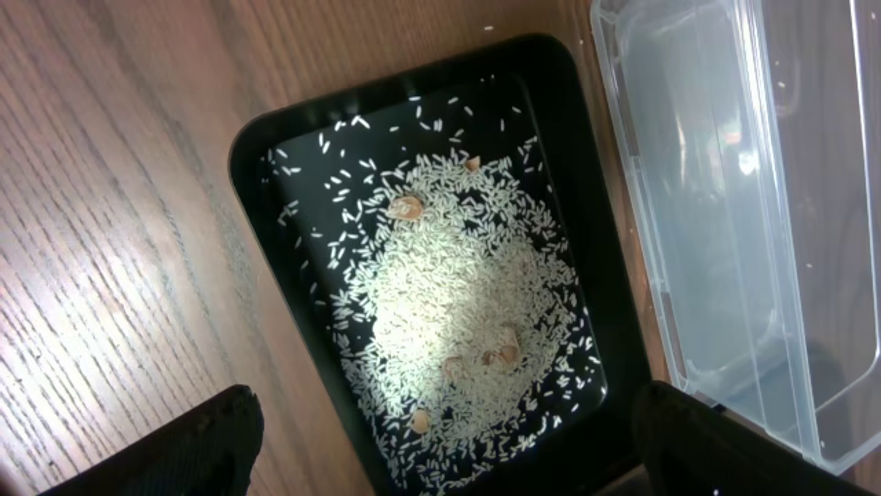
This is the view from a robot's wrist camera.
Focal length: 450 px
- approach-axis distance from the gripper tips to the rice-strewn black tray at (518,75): 0.224m.
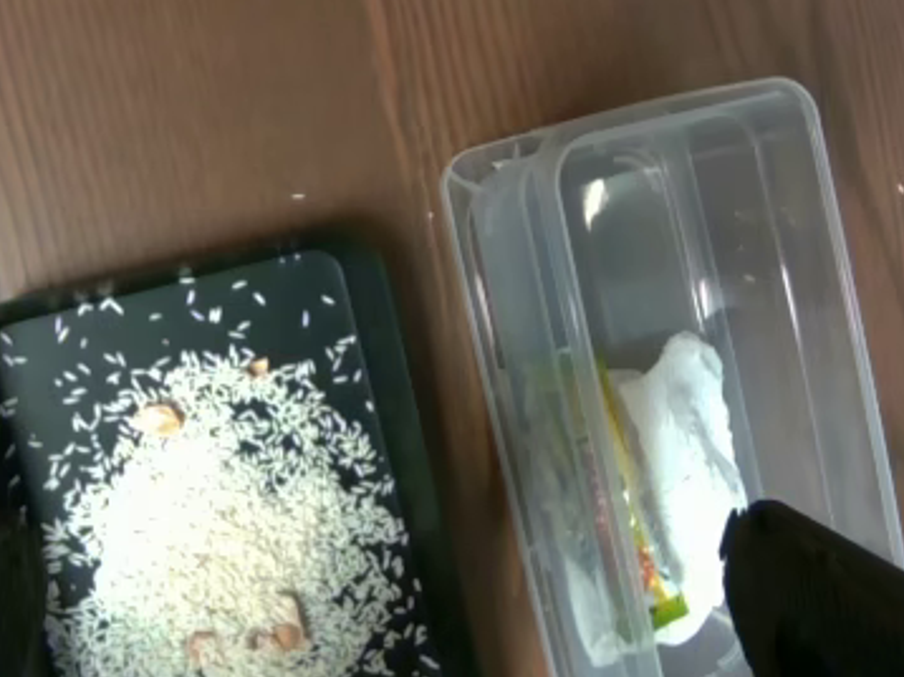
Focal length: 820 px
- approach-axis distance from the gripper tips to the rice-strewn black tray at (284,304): 0.268m.
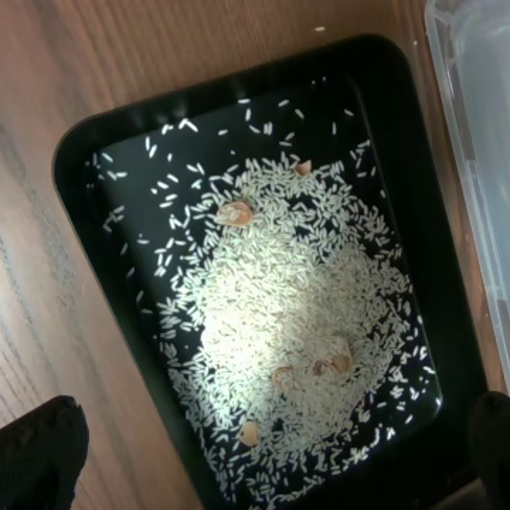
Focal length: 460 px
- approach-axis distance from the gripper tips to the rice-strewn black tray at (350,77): 0.224m.
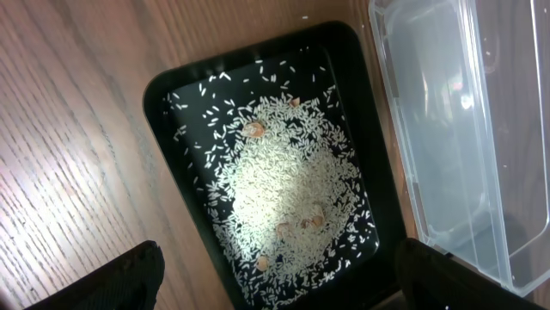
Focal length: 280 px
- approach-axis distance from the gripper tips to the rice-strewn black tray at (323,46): 0.224m.
